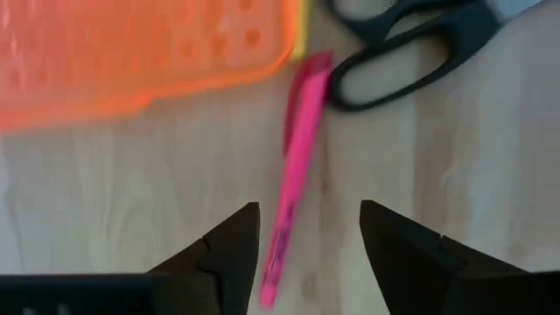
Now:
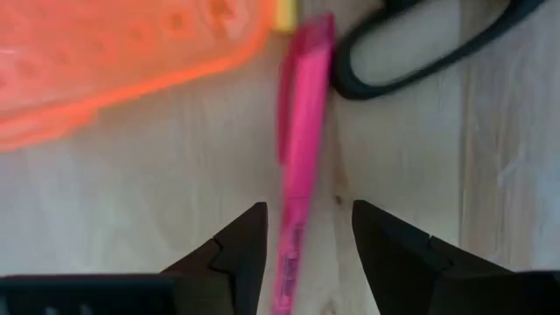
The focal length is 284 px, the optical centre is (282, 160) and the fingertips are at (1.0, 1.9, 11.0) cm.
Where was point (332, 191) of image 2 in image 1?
[320, 179]
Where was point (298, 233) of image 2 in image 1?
[291, 211]
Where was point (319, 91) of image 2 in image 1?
[316, 106]
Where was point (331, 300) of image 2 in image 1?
[313, 271]
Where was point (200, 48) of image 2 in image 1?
[235, 64]
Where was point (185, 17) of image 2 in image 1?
[227, 41]
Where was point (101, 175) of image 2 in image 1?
[135, 158]
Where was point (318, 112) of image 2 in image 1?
[314, 122]
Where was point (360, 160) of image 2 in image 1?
[343, 158]
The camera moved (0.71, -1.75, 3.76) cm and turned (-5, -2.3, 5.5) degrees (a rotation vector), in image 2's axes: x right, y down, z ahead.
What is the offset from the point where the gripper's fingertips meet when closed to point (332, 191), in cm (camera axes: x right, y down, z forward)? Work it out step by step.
Match in image 1: (320, 179)
Lens distortion: small
With the camera's turn undone = (320, 179) rotated by (5, 2.3, -5.5) degrees = (332, 150)
Shift in y = 150 - 191 = -41 px
Pixels from centre = 150 - 160 = -10 px
Depth = (focal length * move down - pixels from centre * move ahead) / shift = (284 * (-1.75) - (-10) * 3.76) / (-41) = (-497 - (-37.6)) / (-41) = -459.4 / (-41) = 11.2 cm
Right of the camera = (x - centre x) * depth / focal length = (332 - 282) * 11.2 / 284 = 2.0 cm
Down from the camera = (y - centre y) * depth / focal length = (191 - 160) * 11.2 / 284 = 1.2 cm
Offset = (right, down, depth) - fingertips = (2.0, 1.2, 11.2) - (1.0, 1.9, 11.0) = (1.0, -0.7, 0.2) cm
Between the fingers? yes
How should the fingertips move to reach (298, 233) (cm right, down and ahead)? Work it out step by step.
Match in image 1: (291, 211)
Lens distortion: small
With the camera's turn undone = (291, 211) rotated by (5, 2.3, -5.5) degrees = (306, 184)
Shift in y = 184 - 233 = -49 px
Pixels from centre = 184 - 160 = 24 px
Depth = (focal length * move down - pixels from centre * move ahead) / shift = (284 * (-1.75) - 24 * 3.76) / (-49) = (-497 - 90.24) / (-49) = -587.24 / (-49) = 12.0 cm
Right of the camera = (x - centre x) * depth / focal length = (298 - 282) * 12.0 / 284 = 0.7 cm
Down from the camera = (y - centre y) * depth / focal length = (233 - 160) * 12.0 / 284 = 3.1 cm
Offset = (right, down, depth) - fingertips = (0.7, 3.1, 12.0) - (1.0, 1.9, 11.0) = (-0.3, 1.2, 1.0) cm
Between the fingers? maybe
